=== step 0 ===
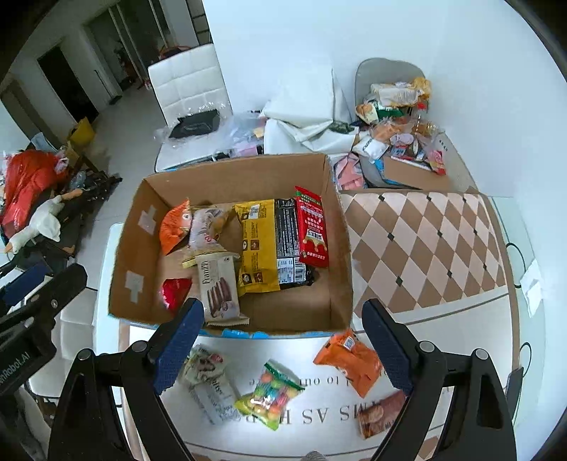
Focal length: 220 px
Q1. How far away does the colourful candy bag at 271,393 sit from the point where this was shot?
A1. About 25.8 centimeters

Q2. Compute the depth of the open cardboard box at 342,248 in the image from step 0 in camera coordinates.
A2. About 26.7 centimeters

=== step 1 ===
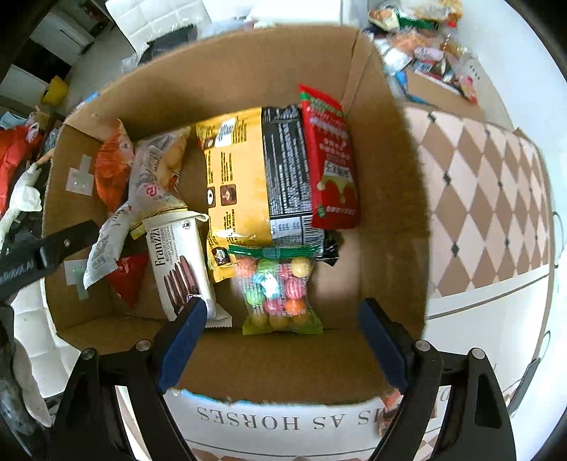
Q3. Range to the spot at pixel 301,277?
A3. About 16.5 centimeters

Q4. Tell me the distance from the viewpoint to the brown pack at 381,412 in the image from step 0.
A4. About 23.9 centimeters

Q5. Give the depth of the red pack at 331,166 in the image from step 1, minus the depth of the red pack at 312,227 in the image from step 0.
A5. -17.3 centimeters

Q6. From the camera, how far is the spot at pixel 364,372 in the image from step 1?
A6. About 11.1 centimeters

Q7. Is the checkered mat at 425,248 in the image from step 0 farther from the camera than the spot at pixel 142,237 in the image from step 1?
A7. Yes

